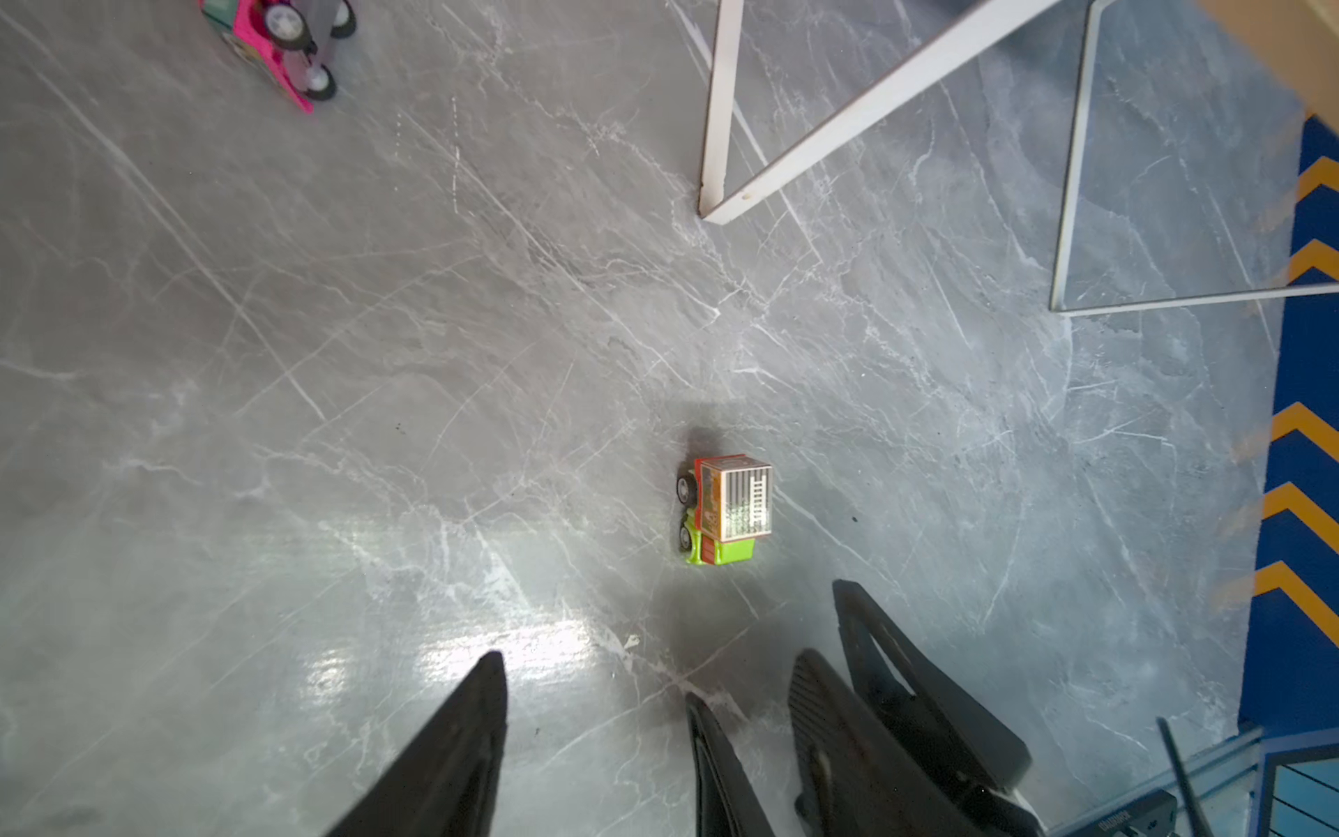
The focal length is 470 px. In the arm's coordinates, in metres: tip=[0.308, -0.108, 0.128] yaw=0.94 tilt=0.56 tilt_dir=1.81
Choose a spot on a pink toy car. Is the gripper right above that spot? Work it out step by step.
Pink toy car: pixel (281, 33)
Where the gripper would land: (545, 523)
Gap right in the image ≈ -0.080 m
Gap up in the image ≈ 0.153 m
Image right, in the arm's axes = (cos(yaw), sin(yaw)) = (cos(0.94), sin(0.94)) = (0.590, 0.808)
Image up, in the arm's axes = (-sin(yaw), cos(yaw)) = (-0.808, 0.590)
Move = gap right × image right + gap up × image up = -0.080 × (0.590, 0.808) + 0.153 × (-0.808, 0.590) = (-0.171, 0.026) m
New position = tip + move = (0.308, -0.108) + (-0.171, 0.026) = (0.137, -0.082) m
Length of the move = √((-0.171)² + 0.026²) = 0.173 m
Lined up (within 0.02 m)? 0.173 ≥ 0.02, so no
